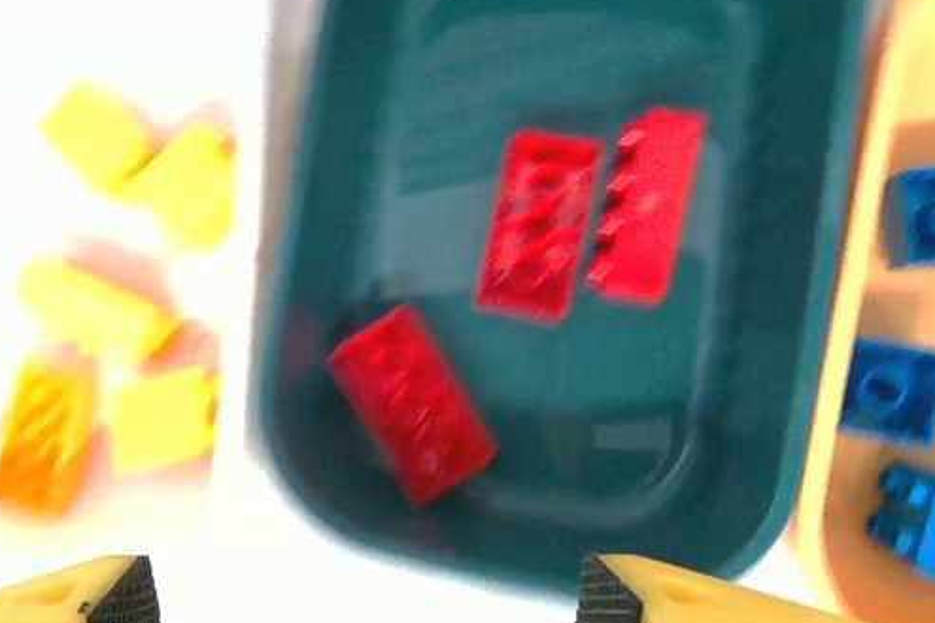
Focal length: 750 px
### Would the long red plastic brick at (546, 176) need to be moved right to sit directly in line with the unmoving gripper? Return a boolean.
False

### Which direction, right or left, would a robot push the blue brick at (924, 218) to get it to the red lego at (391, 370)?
Left.

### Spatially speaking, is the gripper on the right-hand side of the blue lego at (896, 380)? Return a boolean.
False

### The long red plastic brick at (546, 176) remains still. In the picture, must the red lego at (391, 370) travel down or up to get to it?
Up.

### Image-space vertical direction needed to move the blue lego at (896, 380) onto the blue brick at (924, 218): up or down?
Up.

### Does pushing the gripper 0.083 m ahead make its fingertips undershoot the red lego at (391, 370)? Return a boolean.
True

